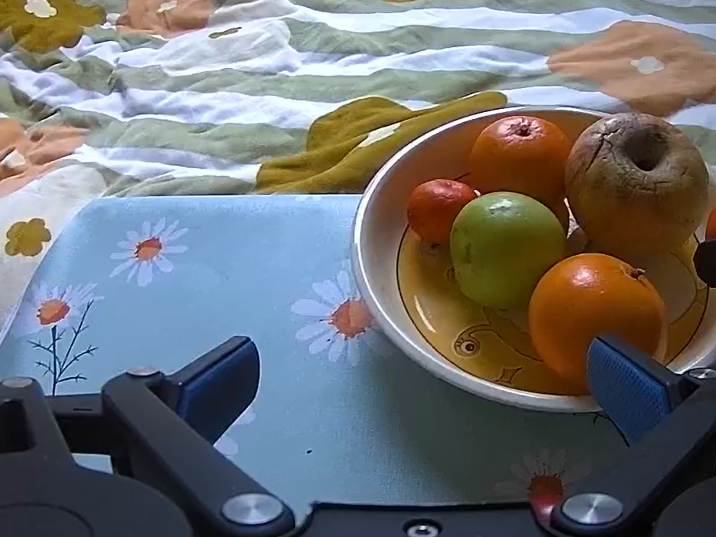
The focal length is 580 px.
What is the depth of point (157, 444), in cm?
7.4
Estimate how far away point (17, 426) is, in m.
0.08
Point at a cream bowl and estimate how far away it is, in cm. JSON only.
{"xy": [372, 287], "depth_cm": 25.0}
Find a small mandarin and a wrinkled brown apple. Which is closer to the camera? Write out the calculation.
Small mandarin: pixel (437, 206), depth: about 28.4 cm
Wrinkled brown apple: pixel (636, 178), depth: about 24.6 cm
Comparison: 24.6 < 28.4
Closer to the camera: wrinkled brown apple
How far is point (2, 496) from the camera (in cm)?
5.2
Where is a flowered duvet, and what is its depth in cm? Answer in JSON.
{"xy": [356, 46], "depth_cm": 88.3}
